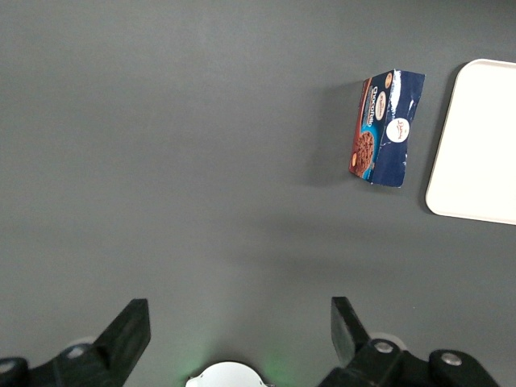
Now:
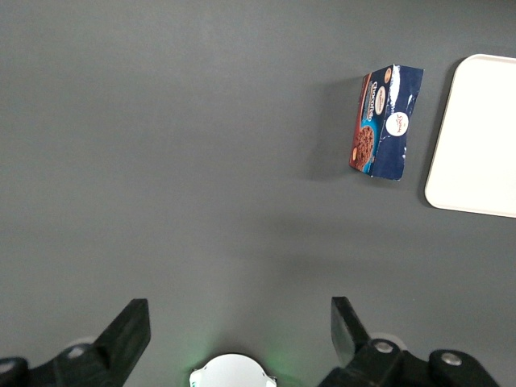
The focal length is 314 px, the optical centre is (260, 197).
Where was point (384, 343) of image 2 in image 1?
on the gripper
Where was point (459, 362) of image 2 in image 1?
on the gripper
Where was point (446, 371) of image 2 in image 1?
on the gripper
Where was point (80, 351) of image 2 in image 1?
on the gripper
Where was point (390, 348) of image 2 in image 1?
on the gripper
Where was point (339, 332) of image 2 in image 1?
on the gripper
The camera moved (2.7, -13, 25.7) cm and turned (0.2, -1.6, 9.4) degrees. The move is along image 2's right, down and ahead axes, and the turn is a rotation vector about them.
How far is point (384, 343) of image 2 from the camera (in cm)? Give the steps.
Match in image 1: it moves with the camera, so can't triangulate
Depth by eye ≈ 10.3 cm
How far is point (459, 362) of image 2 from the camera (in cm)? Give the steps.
Match in image 1: it moves with the camera, so can't triangulate
Depth by eye ≈ 9.2 cm
